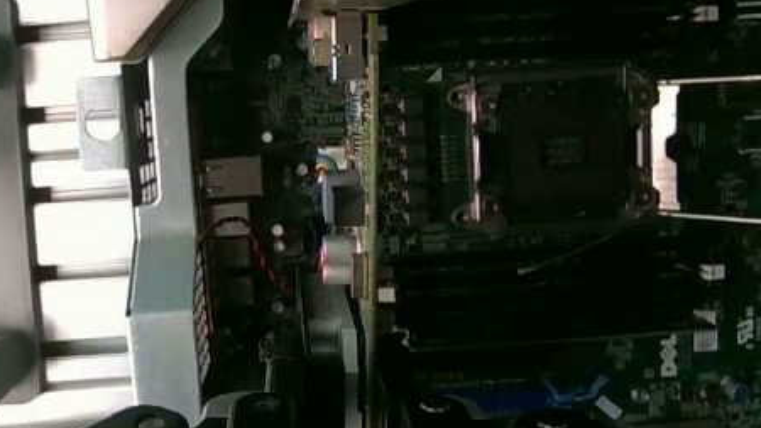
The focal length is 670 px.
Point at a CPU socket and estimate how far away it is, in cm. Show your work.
Location: (558, 141)
Edge pixels: (469, 154), (650, 146)
Apparent span = sqrt((650 - 469)**2 + (154 - 146)**2) = 181 px
Real span ~ 8.2 cm
Distance = focal length * real span / apparent span = 670 * 8.2 / 181 = 30.4 cm
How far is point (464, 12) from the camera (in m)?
0.301
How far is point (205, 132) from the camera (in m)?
0.301
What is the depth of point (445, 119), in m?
0.306
